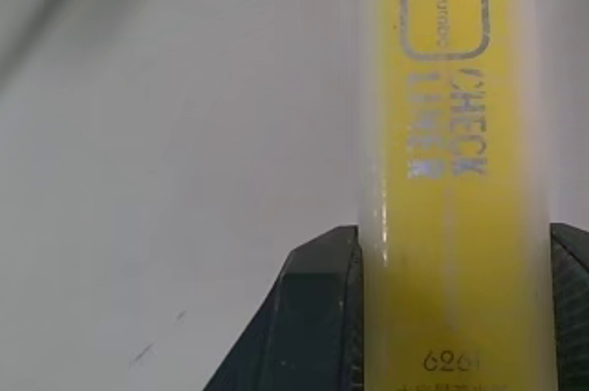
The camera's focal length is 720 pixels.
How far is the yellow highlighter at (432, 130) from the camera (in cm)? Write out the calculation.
Real size ~ 2.1 cm
Endpoints: (367, 132), (535, 128)
Size in pixels = sqrt((535 - 367)**2 + (132 - 128)**2) = 168 px
Depth = focal length * real size / size in pixels = 720 * 2.1 / 168 = 9.0 cm
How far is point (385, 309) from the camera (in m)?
0.09
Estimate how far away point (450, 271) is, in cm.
8.6
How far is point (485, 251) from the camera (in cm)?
8.6
